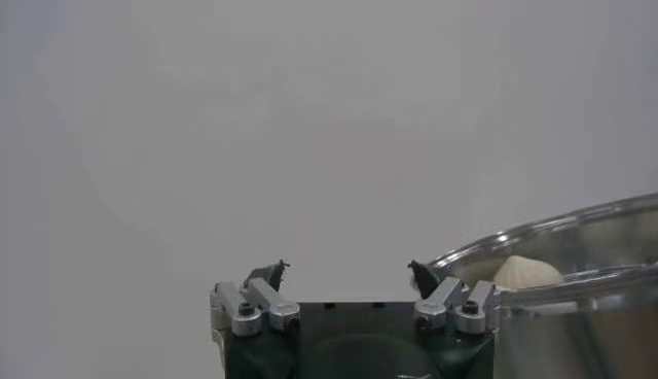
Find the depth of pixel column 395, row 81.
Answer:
0.639 m
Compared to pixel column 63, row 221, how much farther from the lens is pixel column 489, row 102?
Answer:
0.098 m
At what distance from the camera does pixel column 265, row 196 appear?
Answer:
0.593 m
